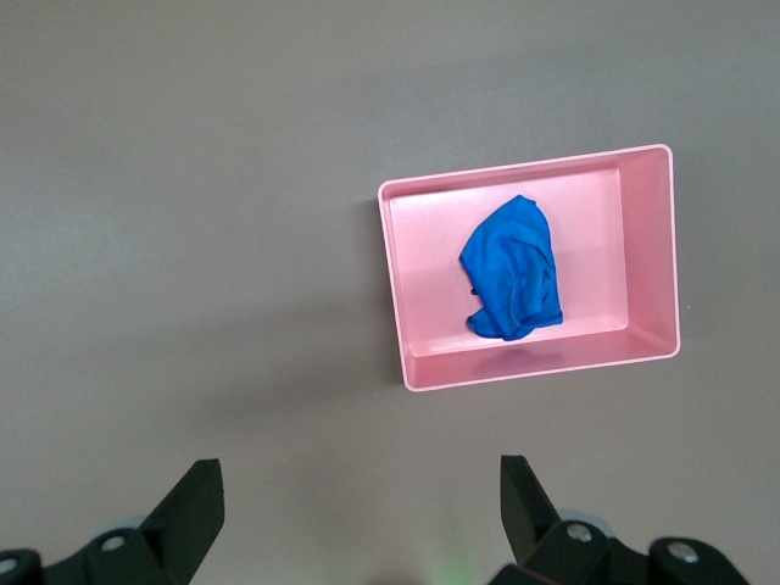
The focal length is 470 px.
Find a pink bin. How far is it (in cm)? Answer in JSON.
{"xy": [605, 201], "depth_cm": 60.5}
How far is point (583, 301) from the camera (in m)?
0.627
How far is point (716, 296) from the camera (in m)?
0.625
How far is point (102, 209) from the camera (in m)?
0.608
